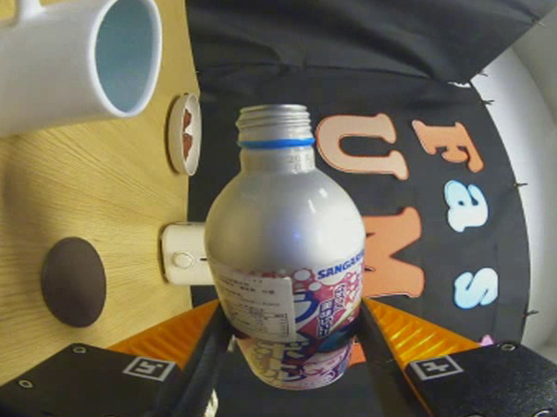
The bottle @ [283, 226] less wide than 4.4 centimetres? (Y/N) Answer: N
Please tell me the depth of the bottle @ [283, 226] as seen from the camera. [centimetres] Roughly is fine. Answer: 10 centimetres
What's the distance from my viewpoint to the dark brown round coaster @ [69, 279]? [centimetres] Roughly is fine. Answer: 19 centimetres
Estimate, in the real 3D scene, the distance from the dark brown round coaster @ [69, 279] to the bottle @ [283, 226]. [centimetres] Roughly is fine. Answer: 20 centimetres
